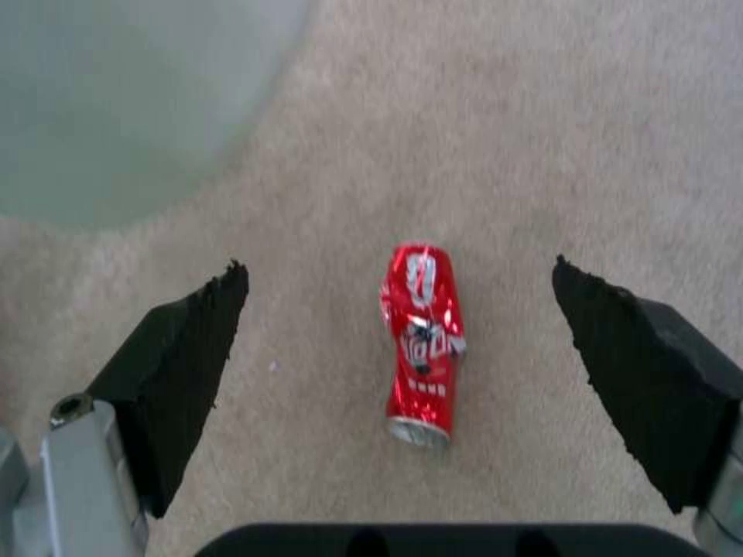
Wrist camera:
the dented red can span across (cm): 6.1
